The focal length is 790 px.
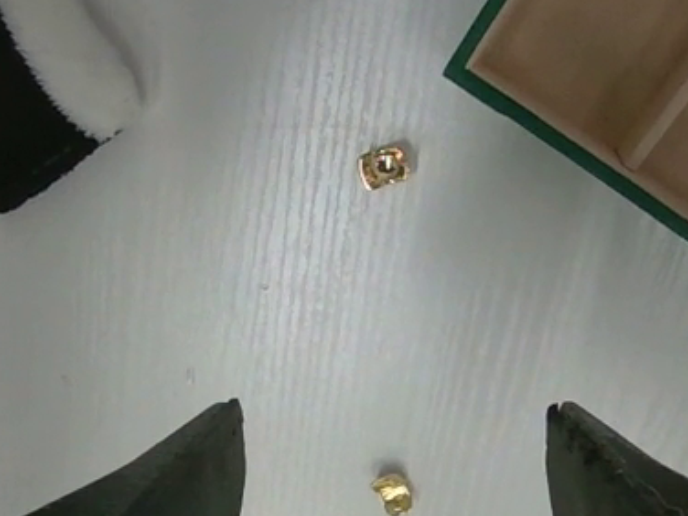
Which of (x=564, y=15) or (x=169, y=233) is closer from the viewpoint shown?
(x=564, y=15)

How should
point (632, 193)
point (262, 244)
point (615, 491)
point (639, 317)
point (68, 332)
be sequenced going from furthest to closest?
point (68, 332) > point (262, 244) > point (639, 317) > point (632, 193) > point (615, 491)

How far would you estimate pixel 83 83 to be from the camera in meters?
0.203

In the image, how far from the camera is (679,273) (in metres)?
0.193

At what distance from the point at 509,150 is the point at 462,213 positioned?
0.020 meters

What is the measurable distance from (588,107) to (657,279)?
4.7 centimetres

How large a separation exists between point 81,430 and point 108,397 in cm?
1.8

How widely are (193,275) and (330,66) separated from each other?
2.80 inches

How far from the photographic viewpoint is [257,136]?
0.212 meters

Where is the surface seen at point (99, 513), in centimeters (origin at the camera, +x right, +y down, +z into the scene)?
(-2.8, 2.9, 9.0)

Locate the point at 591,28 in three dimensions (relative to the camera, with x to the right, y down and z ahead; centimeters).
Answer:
(5.6, -5.1, 17.8)

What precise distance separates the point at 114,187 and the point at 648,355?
15.2 centimetres

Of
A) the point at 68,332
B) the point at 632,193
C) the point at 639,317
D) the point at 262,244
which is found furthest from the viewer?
the point at 68,332

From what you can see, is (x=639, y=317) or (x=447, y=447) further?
(x=447, y=447)

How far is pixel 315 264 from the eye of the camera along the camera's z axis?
21.8 centimetres

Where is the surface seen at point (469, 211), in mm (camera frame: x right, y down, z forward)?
(32, -12, 203)

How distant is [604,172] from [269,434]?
0.128 meters

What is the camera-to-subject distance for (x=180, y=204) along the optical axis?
0.223 metres

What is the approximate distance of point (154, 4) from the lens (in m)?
0.208

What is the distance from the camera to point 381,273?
214 mm

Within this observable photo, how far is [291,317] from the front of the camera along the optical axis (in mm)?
225

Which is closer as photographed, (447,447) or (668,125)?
(668,125)

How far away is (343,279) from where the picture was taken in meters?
0.218
